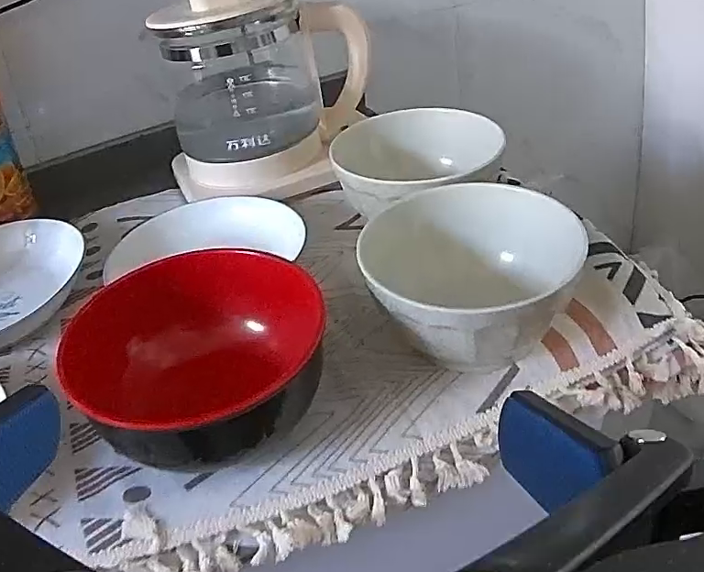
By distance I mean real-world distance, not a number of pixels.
direct distance point 201,25–point 533,466 - 53.7 cm
point 339,411 / point 694,278 distance - 91.3 cm
point 366,340/point 694,278 closer to camera - point 366,340
point 201,25 z distance from camera - 55.8 cm
camera range to point 339,411 - 43.5 cm
estimated depth of point 613,51 - 101.2 cm
farther object (point 371,404 | point 533,466) - point 371,404
